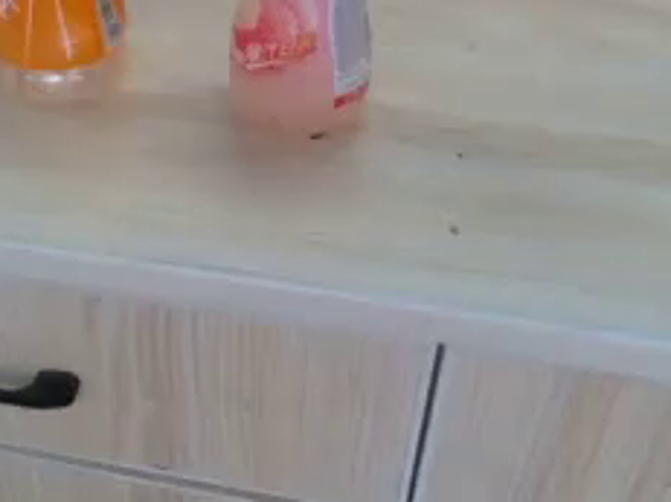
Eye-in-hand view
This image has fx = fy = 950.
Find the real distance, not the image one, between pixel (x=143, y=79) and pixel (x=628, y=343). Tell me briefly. It's about 10.9 inches.
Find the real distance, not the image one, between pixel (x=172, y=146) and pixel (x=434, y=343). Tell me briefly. It's about 6.6 inches.
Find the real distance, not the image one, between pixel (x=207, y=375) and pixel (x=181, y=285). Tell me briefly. It's about 1.7 inches.
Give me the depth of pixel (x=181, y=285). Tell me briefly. Depth: 15.8 inches.
